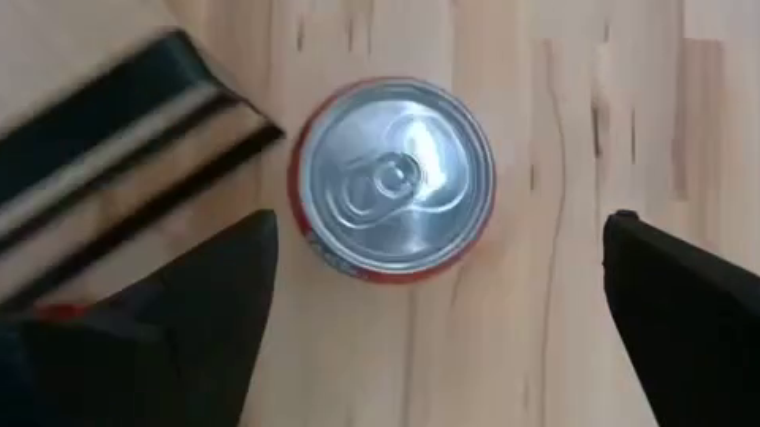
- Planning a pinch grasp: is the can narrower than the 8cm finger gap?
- yes
